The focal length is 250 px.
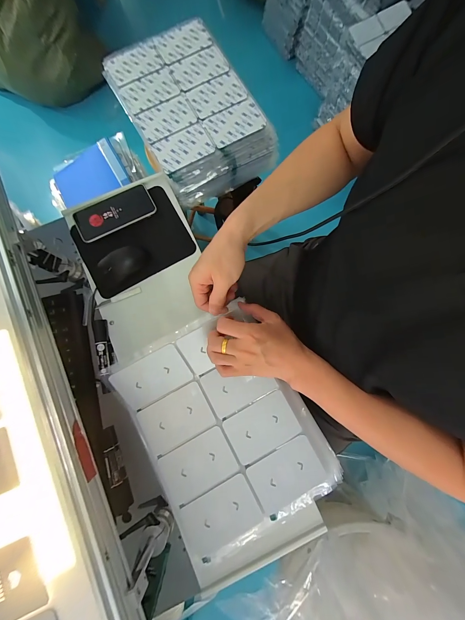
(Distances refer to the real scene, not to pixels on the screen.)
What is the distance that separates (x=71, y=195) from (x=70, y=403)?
89.1 cm

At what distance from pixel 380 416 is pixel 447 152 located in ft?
1.003

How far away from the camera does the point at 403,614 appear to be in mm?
446

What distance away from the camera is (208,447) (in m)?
0.414

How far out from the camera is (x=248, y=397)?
1.397ft

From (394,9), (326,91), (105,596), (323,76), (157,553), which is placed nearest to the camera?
(105,596)

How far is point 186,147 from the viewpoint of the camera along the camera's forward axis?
516 millimetres

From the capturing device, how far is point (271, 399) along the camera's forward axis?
1.390ft

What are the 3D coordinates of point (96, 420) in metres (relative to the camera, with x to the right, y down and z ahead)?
(-0.252, 0.206, 0.468)

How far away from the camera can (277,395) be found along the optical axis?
42.4 cm

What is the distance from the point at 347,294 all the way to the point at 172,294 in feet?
1.135

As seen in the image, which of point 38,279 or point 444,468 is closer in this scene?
point 444,468

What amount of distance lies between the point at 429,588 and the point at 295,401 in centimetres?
47.2

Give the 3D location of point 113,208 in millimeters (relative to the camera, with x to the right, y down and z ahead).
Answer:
(-250, -215, 529)

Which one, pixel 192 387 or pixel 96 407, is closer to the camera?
pixel 192 387

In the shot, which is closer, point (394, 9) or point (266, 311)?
point (266, 311)

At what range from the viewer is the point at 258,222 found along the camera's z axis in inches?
14.76

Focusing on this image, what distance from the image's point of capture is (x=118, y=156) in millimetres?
879

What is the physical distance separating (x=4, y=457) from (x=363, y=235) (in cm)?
51.1

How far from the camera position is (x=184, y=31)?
22.35 inches

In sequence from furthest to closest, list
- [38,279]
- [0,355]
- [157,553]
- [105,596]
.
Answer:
[38,279]
[157,553]
[0,355]
[105,596]

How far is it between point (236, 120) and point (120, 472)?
728 mm

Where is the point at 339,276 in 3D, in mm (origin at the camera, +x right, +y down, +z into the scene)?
(150, -46, 337)
